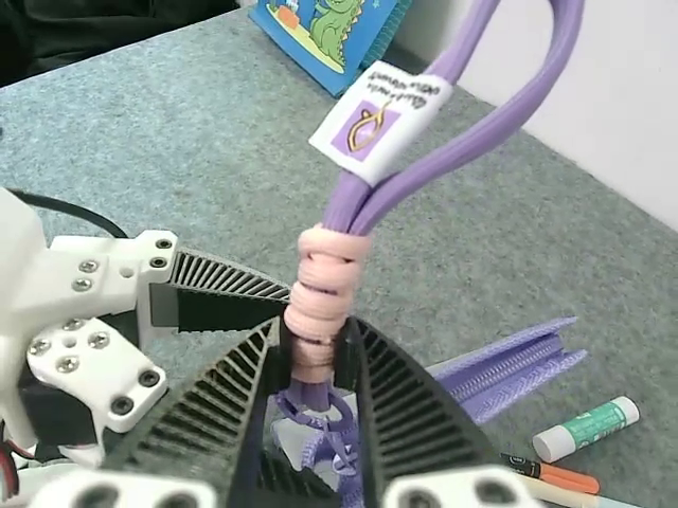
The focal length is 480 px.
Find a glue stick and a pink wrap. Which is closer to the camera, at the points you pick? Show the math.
Glue stick: pixel (588, 428), depth ≈ 34.8 cm
Pink wrap: pixel (318, 307), depth ≈ 11.6 cm
Comparison: 11.6 < 34.8
Closer to the camera: pink wrap
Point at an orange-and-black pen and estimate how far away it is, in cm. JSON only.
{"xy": [551, 472], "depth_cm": 33.7}
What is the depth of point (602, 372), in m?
0.396
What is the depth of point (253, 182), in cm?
51.0
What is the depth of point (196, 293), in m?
0.183
